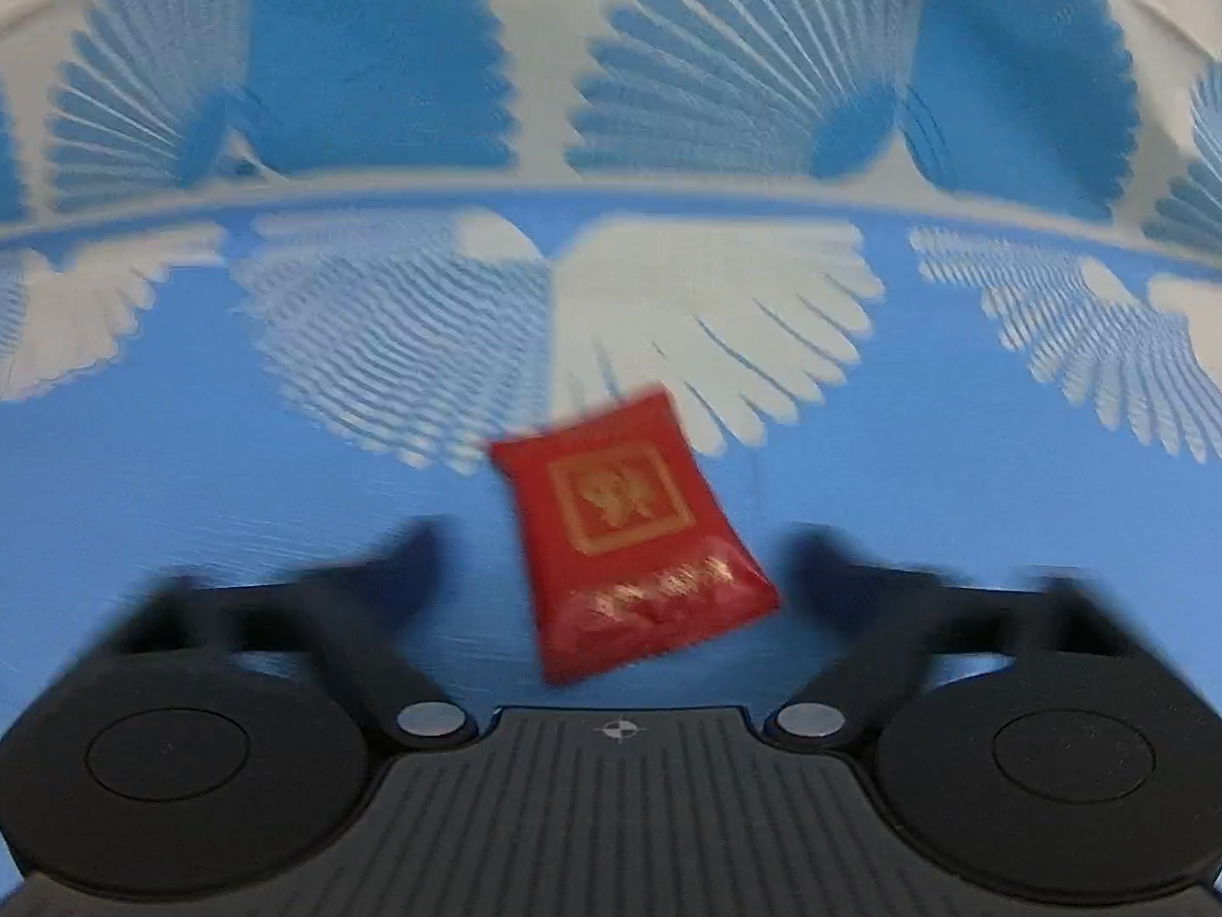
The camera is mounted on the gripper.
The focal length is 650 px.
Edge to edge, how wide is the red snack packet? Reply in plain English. About 0.05 m across.
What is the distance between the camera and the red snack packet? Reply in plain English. About 0.14 m from the camera.
